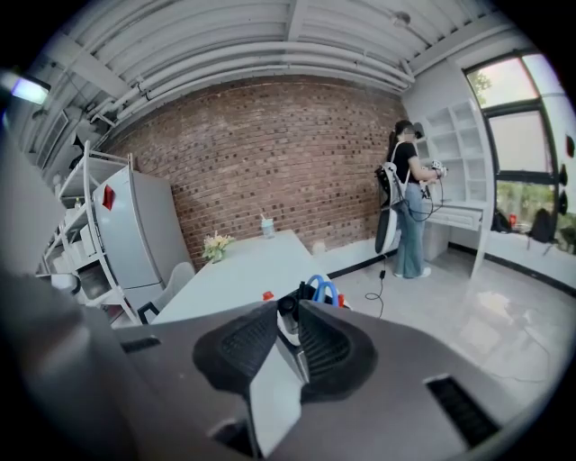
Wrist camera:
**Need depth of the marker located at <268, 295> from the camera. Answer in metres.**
Its depth is about 0.18 m.

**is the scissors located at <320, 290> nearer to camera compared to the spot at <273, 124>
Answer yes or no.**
yes

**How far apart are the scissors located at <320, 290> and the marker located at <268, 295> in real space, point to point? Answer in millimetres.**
I get 73 mm.

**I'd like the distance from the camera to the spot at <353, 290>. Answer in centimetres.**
It's 133 cm away.

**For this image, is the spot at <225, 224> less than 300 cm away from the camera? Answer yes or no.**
yes

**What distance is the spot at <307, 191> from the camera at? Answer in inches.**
55 in from the camera.

